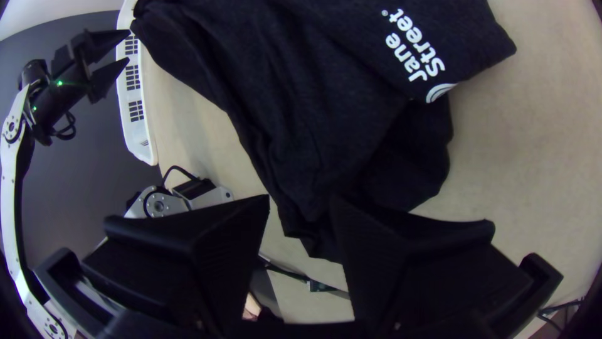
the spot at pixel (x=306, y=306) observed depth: 280 millimetres
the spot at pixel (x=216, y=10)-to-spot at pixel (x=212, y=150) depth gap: 113 millimetres
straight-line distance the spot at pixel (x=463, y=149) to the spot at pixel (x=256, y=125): 167 millimetres
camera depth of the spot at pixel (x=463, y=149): 119 millimetres
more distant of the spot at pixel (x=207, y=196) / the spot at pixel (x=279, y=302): the spot at pixel (x=279, y=302)
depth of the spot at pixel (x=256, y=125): 186 millimetres
